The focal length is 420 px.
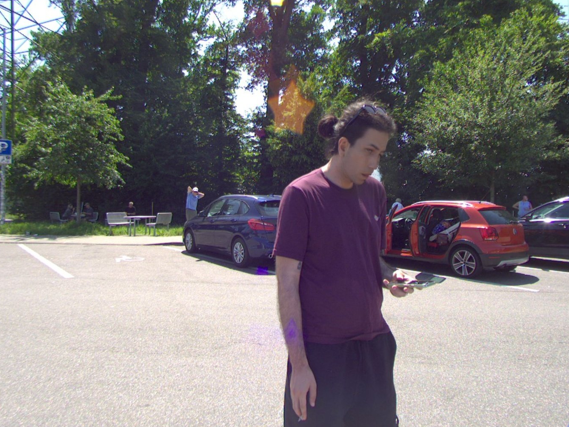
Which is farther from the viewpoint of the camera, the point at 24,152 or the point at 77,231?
the point at 24,152

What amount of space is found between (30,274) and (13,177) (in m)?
25.1

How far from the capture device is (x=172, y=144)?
27943 millimetres

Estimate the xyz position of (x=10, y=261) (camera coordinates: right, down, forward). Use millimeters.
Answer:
(-6349, 1071, 9424)

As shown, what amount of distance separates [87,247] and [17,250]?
1821mm

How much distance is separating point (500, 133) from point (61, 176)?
18.8 metres

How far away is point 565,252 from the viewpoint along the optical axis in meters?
9.79

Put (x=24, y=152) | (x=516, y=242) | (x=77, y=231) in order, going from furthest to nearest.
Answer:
(x=24, y=152) → (x=77, y=231) → (x=516, y=242)

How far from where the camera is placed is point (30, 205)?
29.2 meters

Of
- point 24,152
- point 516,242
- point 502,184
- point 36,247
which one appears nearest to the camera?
point 516,242

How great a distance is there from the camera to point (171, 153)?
1187 inches

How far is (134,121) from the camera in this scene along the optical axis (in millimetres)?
25598

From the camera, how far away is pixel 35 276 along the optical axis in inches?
300

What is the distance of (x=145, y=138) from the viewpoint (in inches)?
1023

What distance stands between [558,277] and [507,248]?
1236 millimetres

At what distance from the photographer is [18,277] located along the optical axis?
24.5ft

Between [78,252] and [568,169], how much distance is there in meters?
20.9

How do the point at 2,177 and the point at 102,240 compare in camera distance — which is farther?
the point at 2,177

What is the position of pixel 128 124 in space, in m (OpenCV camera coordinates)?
(-9.96, -5.47, 26.17)

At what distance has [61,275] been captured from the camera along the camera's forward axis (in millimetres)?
7776

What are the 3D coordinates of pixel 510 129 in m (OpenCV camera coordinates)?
(8.47, -3.07, 16.39)

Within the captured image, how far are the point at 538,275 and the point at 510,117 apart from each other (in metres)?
9.58

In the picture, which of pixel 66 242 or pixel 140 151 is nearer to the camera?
pixel 66 242
